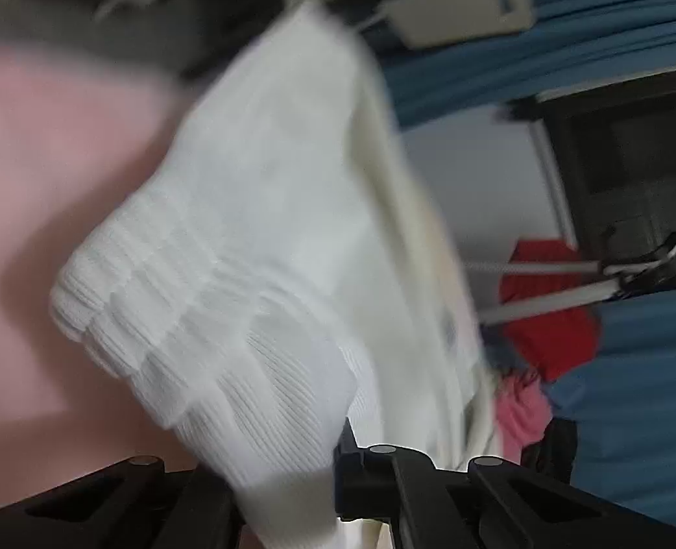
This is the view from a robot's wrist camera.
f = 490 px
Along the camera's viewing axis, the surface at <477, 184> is 1.92 metres out.
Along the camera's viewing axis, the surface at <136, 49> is 1.15 metres out.
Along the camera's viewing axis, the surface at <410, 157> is 2.02 metres out.
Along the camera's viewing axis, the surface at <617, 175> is 1.76 metres out.
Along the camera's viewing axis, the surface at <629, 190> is 1.73 metres out.
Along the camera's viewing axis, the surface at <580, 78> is 1.66 metres out.
